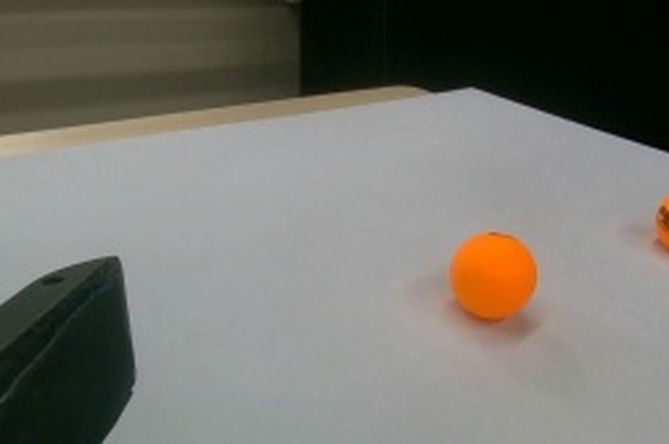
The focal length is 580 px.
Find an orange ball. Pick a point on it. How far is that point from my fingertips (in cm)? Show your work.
Where the fingertips would meet: pixel (395, 278), depth ≈ 11.4 cm
Orange ball: pixel (493, 273), depth ≈ 25.3 cm
Forward = object depth − fingertip depth = 25.3 − 11.4 = 13.9 cm
Right of the fingertips ≈ 5.5 cm
Down from the fingertips ≈ 0.7 cm
Straight-line distance = √(forward² + right² + down²) = √(13.9² + 5.5² + 0.7²) = 15.0 cm
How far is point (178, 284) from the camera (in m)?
0.272
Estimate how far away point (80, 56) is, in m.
1.425
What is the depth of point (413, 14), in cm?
135.0
